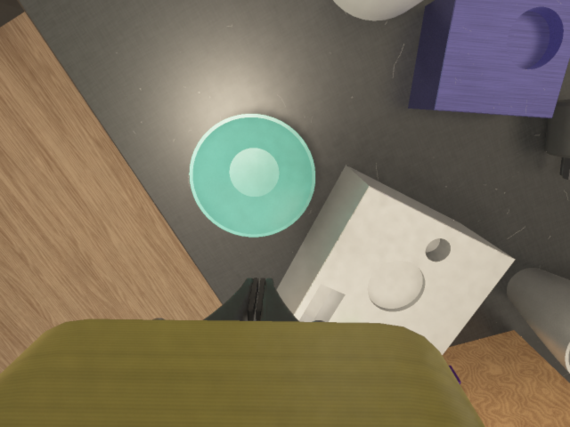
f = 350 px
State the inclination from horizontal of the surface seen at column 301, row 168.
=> 43 degrees
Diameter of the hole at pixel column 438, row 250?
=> 1.7 centimeters
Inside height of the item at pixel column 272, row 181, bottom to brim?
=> 2.3 centimeters
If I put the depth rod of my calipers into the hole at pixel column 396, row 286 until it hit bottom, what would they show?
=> 0.4 centimeters
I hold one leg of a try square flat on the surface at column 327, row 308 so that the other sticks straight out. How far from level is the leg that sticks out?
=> 1 degree
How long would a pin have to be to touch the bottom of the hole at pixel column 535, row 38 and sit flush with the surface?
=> 1.2 centimeters
